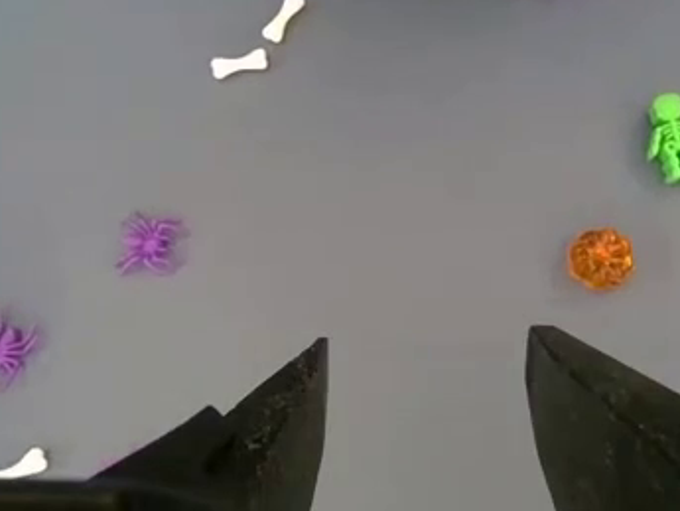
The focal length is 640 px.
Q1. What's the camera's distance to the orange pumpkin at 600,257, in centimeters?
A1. Maybe 23.6 cm.

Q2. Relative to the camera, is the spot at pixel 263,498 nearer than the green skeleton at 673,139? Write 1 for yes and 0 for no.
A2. 1

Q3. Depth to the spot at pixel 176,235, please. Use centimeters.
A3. Estimated at 27.1 cm.

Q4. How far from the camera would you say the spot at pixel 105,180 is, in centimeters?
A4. The camera is 28.3 cm from the spot at pixel 105,180.

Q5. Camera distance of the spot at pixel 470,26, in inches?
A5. I'd say 10.9 in.

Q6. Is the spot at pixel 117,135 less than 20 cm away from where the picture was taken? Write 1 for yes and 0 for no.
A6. 0

